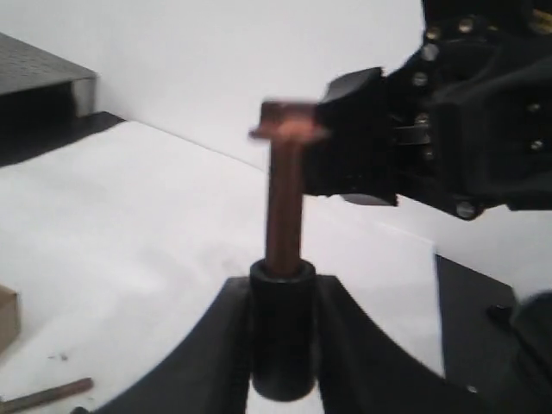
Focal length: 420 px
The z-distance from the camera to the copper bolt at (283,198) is 4 in.
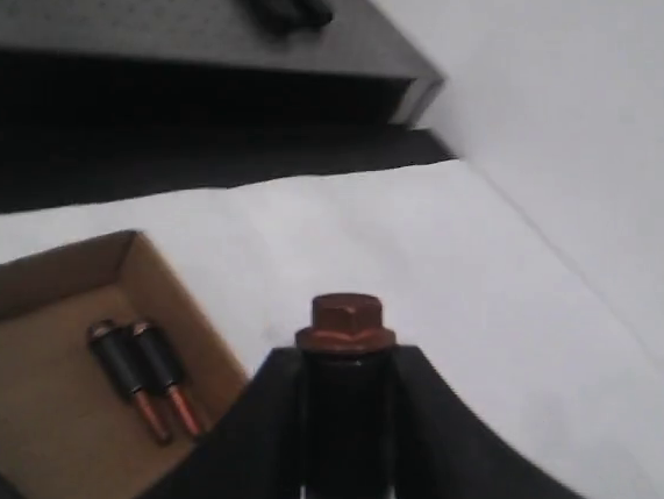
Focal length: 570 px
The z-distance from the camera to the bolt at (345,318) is 4 in.
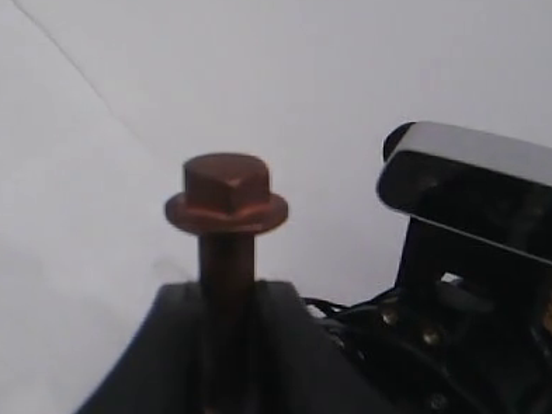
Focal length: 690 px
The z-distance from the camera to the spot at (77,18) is 26 in.
